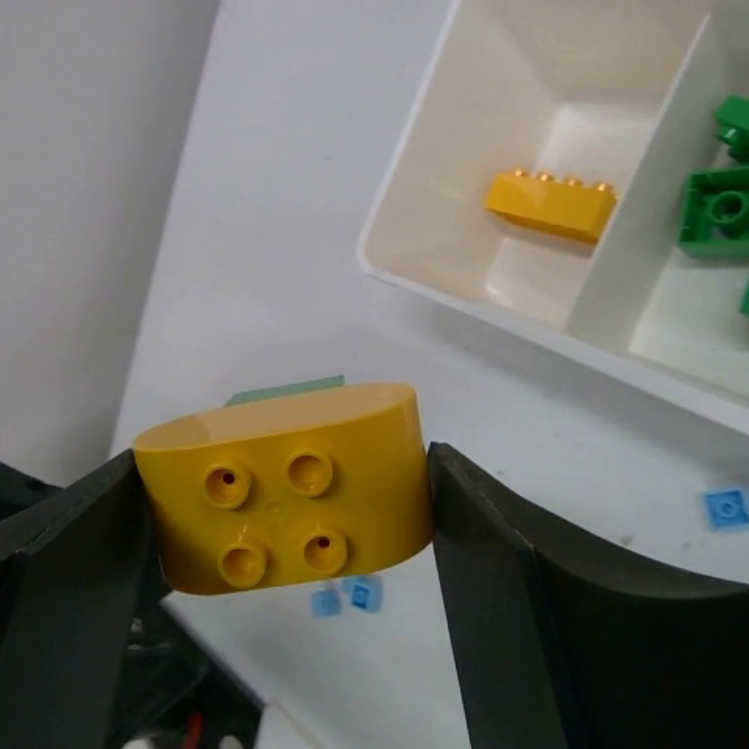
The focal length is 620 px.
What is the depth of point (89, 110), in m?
0.669
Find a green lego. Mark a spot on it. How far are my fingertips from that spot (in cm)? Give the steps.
Where the fingertips would meet: at (291, 458), depth ≈ 14.9 cm
Green lego: at (732, 219), depth ≈ 24.0 cm
Ahead = object depth − fingertip depth = 24.0 − 14.9 = 9.1 cm
Right of the fingertips ≈ 17.0 cm
Down from the fingertips ≈ -8.2 cm
Total distance = √(ahead² + right² + down²) = √(9.1² + 17.0² + (-8.2)²) = 21.0 cm
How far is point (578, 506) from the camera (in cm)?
29.7
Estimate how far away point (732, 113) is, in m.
0.239
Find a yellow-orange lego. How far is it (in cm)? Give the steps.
Location: (301, 487)
Edge pixels: (154, 512), (425, 468)
Apparent span = √((425 − 154)² + (512 − 468)²) = 275 px
Actual span ≈ 5.6 cm
Distance from the camera = focal length × actual span / apparent span = 620 × 5.6 / 275 = 12.6 cm
